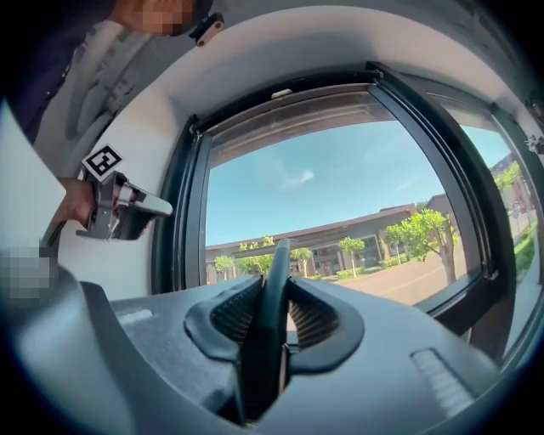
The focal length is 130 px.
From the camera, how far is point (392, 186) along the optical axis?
0.29 m

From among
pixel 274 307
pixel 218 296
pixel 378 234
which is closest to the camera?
pixel 218 296

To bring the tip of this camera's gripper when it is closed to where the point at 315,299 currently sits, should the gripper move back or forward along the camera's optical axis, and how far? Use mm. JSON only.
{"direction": "back", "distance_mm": 39}

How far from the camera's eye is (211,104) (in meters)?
0.44

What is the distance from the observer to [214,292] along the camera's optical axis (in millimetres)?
66

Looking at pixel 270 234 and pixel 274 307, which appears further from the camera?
pixel 270 234

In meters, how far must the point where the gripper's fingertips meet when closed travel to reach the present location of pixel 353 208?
0.32

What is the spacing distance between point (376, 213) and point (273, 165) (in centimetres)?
36.1

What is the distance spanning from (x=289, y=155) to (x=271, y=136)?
0.13m

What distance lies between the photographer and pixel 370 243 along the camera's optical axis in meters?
0.29

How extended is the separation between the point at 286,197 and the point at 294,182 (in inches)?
2.23

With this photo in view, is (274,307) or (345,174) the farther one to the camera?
(345,174)

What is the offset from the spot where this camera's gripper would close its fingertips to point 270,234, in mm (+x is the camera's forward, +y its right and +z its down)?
(266, -3, 0)

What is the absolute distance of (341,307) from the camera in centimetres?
5.4

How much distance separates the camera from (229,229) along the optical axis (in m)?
0.42

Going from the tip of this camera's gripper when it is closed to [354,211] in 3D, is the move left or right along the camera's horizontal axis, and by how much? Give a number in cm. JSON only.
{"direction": "right", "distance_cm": 22.5}

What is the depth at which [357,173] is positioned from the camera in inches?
13.31

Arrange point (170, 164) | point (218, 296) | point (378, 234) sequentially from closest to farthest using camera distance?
point (218, 296)
point (378, 234)
point (170, 164)

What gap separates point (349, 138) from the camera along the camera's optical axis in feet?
1.21

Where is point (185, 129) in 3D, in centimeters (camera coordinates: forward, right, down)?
(43.5, -38.5, -37.7)

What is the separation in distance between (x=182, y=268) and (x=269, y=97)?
61.2 centimetres

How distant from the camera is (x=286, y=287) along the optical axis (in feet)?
0.33

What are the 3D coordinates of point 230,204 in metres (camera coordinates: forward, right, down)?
(0.446, -0.155, -0.042)

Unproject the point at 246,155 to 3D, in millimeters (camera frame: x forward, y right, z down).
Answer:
(486, -109, -246)

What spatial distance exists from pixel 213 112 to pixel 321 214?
2.145 feet

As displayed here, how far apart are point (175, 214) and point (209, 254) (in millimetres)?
167

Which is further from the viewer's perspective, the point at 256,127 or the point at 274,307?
the point at 256,127
